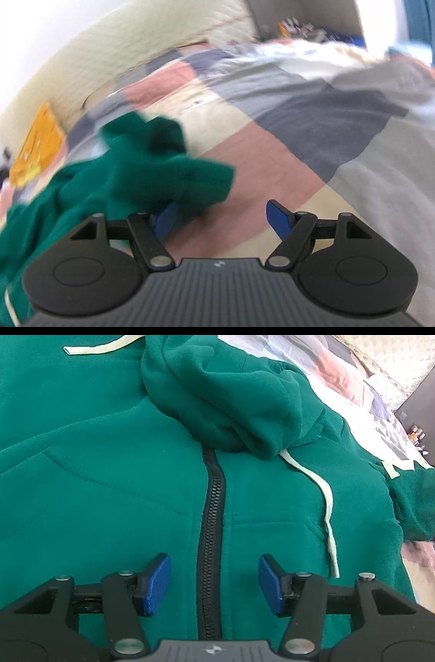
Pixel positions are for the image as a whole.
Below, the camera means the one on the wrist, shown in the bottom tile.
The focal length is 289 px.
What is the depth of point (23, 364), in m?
0.193
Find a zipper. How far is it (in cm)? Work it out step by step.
Position in the image: (212, 529)
Endpoints: (198, 543), (222, 544)
Span in pixels = sqrt((222 - 198)^2 + (544 - 543)^2) = 24 px
Real span: about 1.5 cm
Depth = focal length * real span / span in pixels = 289 * 1.5 / 24 = 18.1 cm
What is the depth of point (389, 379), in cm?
109.0
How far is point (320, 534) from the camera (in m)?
0.219
